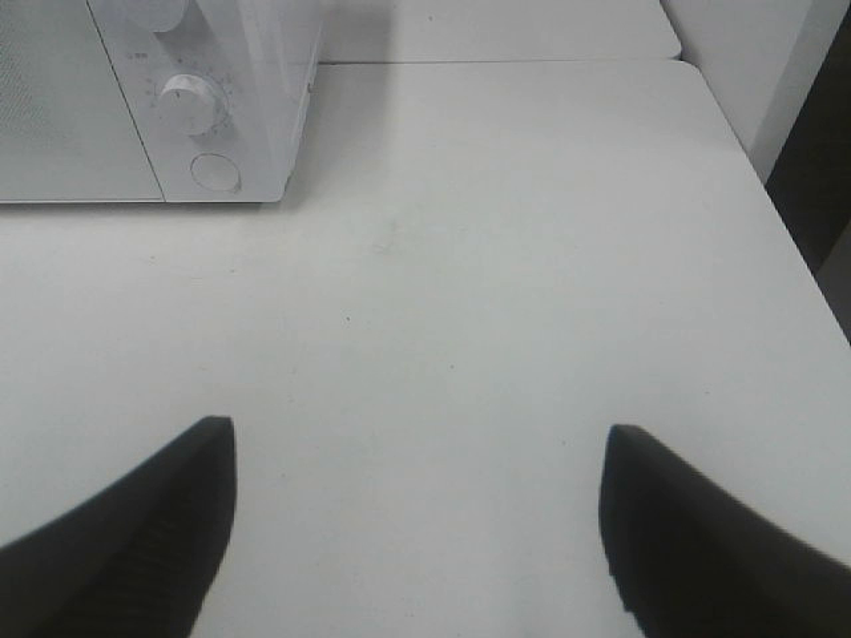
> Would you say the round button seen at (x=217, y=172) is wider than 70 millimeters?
Nope
